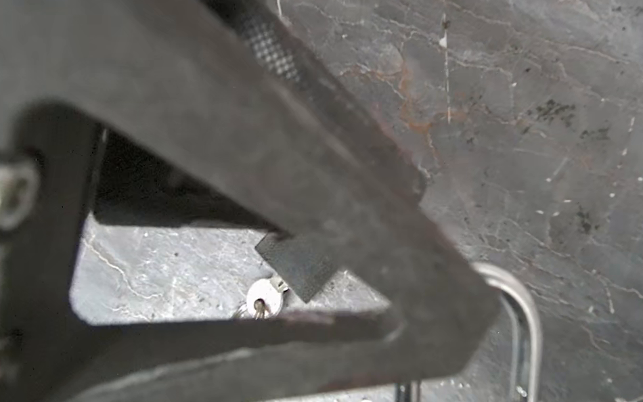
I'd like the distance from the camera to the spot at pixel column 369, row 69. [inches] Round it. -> Somewhere near 8 in.
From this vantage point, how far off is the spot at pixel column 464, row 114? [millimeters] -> About 198 mm.
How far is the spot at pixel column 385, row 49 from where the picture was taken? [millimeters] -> Depth: 211 mm.
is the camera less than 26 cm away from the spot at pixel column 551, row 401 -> yes
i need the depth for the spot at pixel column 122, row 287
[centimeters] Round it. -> Depth: 22 cm.
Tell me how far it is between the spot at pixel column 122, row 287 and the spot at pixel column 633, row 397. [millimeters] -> Somewhere around 220 mm.
